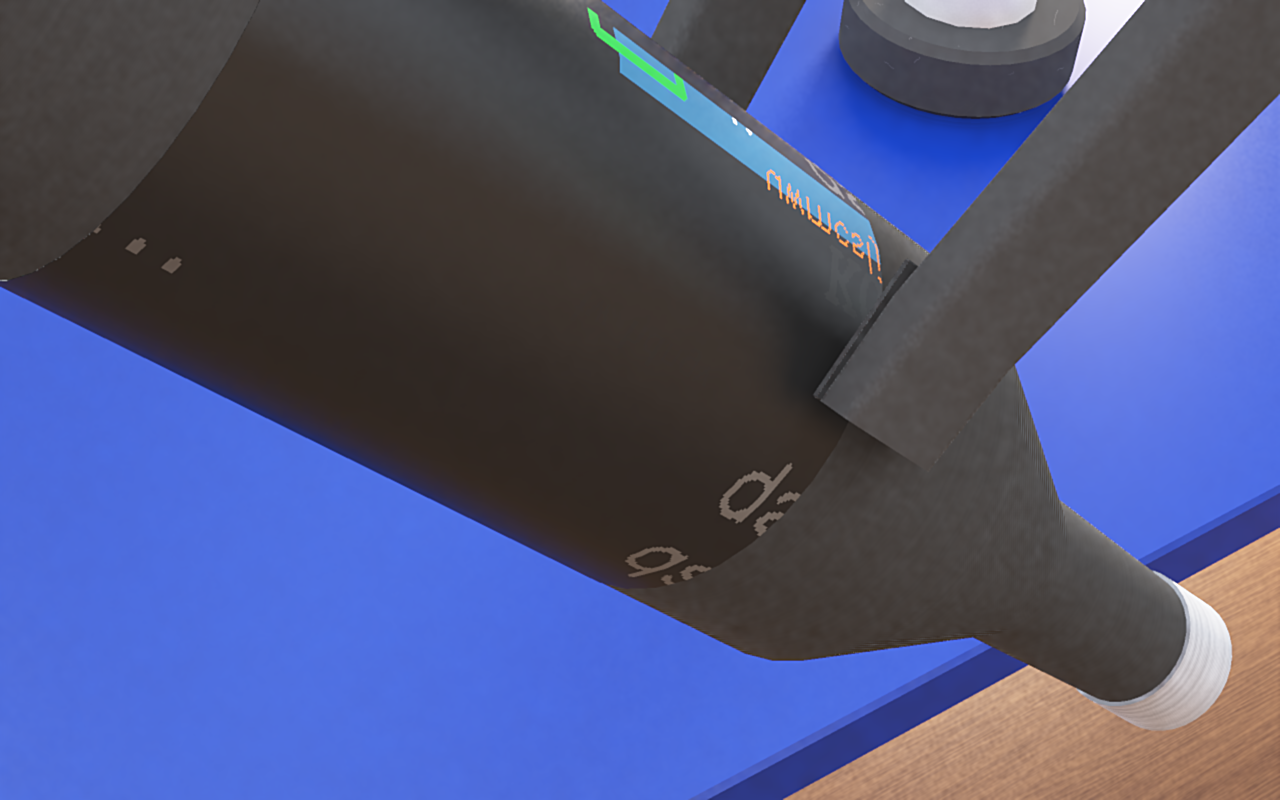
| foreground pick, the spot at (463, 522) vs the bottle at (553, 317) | bottle at (553, 317) |
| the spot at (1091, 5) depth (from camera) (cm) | 91 |
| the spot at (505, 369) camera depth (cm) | 25 |
